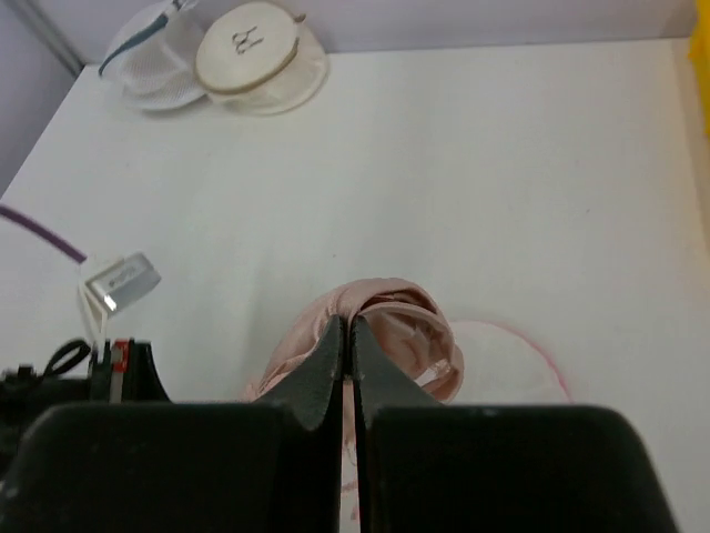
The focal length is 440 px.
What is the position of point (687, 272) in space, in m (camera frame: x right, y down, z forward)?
(0.328, 0.005, 0.421)

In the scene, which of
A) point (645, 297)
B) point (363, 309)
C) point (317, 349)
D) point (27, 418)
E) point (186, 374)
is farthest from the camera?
point (186, 374)

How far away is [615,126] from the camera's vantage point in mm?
516

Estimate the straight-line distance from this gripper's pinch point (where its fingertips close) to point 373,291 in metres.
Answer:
0.018

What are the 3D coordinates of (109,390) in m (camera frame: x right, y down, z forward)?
(-0.145, 0.073, 0.255)

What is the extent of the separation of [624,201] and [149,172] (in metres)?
0.608

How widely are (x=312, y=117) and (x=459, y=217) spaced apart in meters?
0.264

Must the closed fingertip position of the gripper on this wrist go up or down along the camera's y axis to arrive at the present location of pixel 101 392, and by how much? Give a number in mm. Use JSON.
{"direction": "down", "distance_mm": 53}

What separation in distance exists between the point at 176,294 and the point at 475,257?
345mm

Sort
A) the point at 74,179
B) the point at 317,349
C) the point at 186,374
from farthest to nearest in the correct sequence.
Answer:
the point at 74,179 > the point at 186,374 > the point at 317,349

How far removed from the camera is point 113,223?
0.581 m

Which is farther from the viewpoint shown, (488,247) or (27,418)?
(488,247)

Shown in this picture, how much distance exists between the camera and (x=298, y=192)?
55.1 centimetres

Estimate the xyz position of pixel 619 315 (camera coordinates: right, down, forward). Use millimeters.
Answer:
(256, 46, 413)

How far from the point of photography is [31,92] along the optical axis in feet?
2.408

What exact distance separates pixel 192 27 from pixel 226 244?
0.357m

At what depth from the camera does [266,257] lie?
20.22 inches

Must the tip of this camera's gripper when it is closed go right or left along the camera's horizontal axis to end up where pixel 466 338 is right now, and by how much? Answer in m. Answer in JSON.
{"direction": "right", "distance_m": 0.114}

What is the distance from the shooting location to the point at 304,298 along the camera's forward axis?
1.573 ft

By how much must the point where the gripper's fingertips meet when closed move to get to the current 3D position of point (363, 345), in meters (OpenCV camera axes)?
(0.005, 0.000, -0.031)

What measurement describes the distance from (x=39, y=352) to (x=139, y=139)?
33.3cm

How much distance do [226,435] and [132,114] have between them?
77.8 centimetres

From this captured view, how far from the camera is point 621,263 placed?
0.437 m

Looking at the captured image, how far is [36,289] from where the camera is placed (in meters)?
0.551

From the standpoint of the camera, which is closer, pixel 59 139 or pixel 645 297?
pixel 645 297

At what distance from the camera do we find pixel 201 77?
0.611m

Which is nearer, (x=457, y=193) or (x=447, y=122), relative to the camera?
(x=457, y=193)
